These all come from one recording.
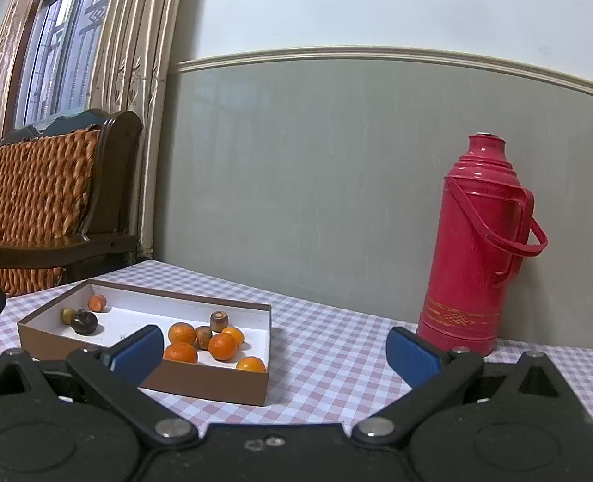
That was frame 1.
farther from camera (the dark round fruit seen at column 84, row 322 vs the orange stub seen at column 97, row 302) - The orange stub.
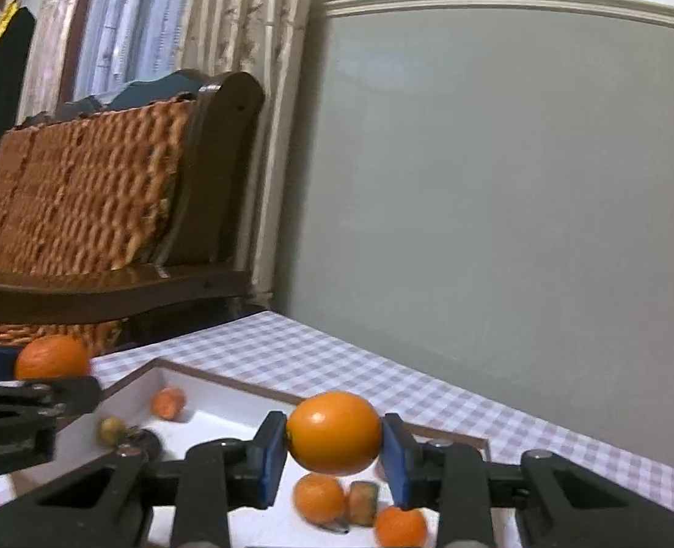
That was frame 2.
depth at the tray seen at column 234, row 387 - 412 millimetres.
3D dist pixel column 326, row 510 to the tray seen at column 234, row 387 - 164 millimetres.
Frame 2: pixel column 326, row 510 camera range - 287 millimetres.
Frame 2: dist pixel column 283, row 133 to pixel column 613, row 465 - 684 millimetres.
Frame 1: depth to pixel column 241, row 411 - 339 millimetres.
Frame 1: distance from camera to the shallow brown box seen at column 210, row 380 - 343 millimetres.
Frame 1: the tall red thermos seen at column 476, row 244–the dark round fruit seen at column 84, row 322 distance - 602 millimetres.
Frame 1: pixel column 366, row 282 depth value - 723 millimetres.
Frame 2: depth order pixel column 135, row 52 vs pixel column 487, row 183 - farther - Pixel column 135, row 52.
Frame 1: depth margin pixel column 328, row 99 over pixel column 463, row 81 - 114 millimetres.
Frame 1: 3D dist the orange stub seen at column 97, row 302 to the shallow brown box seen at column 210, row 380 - 289 millimetres.
